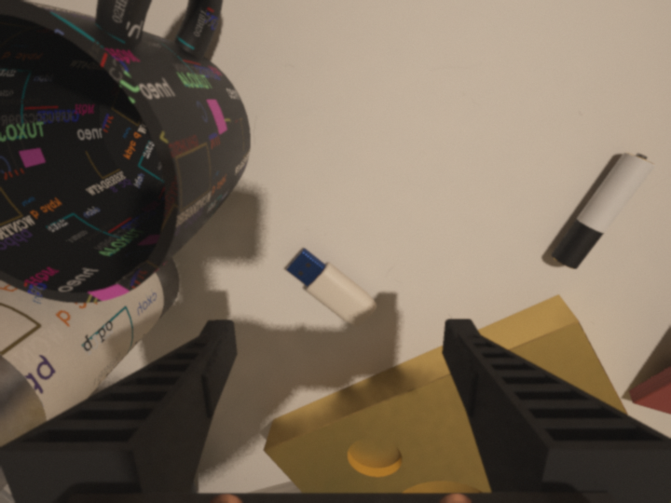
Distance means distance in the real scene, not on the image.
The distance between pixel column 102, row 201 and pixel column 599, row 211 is 0.182 m.
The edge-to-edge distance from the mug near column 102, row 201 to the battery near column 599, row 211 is 0.124 m.
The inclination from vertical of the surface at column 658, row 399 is 68 degrees.
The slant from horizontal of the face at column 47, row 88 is 85 degrees.
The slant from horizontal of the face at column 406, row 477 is 0 degrees.
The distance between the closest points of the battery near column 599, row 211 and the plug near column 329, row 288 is 0.072 m.
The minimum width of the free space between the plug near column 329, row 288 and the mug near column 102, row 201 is 0.037 m.
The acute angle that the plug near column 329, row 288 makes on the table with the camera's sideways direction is 40 degrees.
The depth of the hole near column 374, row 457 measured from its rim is 0.005 m.
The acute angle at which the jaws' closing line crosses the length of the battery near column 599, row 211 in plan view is 68 degrees.
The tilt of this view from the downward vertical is 25 degrees.
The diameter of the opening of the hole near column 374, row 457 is 0.026 m.
